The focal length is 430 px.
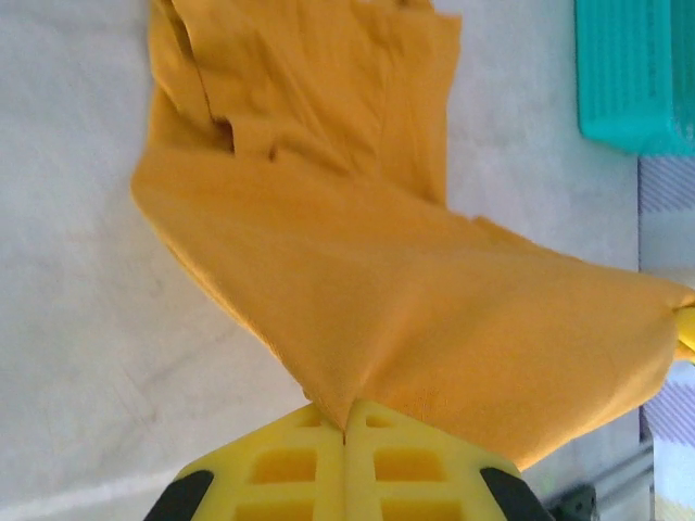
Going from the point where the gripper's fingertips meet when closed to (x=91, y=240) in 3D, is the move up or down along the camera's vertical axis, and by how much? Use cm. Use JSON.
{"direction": "up", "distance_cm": 4.6}

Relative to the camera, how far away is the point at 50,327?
0.204 meters

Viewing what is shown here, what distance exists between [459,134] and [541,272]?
8.39 inches

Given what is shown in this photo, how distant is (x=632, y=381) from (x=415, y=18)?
306mm

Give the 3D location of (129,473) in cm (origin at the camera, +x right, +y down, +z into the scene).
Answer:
(-11.2, 11.2, 22.3)

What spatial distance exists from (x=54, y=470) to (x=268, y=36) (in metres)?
0.263

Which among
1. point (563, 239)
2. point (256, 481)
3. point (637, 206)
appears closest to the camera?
point (256, 481)

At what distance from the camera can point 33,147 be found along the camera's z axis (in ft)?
0.661

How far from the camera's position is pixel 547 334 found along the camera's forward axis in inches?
7.32

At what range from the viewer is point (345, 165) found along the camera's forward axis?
28.9 centimetres

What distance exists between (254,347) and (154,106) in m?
0.151

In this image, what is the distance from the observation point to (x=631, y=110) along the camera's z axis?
18.10 inches

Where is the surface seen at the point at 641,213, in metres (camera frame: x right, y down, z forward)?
(0.458, -0.074, 0.644)

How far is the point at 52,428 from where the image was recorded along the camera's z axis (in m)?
0.204

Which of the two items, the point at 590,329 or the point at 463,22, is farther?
the point at 463,22

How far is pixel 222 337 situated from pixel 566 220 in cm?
43.2

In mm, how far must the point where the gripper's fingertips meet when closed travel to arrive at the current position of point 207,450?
189

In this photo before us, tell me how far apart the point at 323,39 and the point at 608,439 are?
0.599 m

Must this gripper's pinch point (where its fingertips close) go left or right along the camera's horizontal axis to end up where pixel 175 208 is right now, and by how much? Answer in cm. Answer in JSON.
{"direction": "left", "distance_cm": 8.4}

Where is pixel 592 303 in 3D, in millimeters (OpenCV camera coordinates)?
(126, 21, 213)

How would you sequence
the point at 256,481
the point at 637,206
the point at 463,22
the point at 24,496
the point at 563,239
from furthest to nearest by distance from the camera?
the point at 637,206
the point at 563,239
the point at 463,22
the point at 24,496
the point at 256,481

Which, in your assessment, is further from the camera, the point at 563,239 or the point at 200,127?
the point at 563,239

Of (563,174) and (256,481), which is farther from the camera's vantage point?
(563,174)

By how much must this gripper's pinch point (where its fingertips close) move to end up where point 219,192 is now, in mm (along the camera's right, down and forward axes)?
(-67, -73, 138)

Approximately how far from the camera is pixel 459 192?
1.275ft

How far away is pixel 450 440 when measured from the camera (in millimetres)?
71

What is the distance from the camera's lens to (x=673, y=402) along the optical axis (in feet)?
2.067
